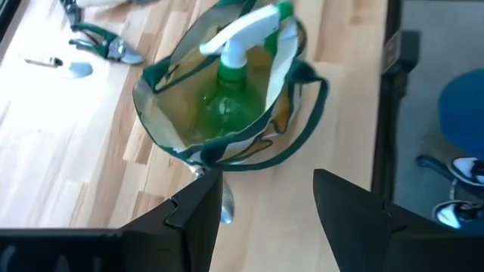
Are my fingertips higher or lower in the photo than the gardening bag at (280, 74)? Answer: Lower
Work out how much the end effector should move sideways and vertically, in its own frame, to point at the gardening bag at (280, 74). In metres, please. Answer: 0.024 m to the right, 0.033 m up
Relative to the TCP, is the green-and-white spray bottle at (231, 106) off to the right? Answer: Nope
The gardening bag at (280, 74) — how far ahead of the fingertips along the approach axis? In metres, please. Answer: Roughly 0.140 m
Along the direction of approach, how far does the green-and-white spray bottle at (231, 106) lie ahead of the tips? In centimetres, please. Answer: Roughly 18.5 cm
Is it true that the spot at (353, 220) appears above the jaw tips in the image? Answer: Nope
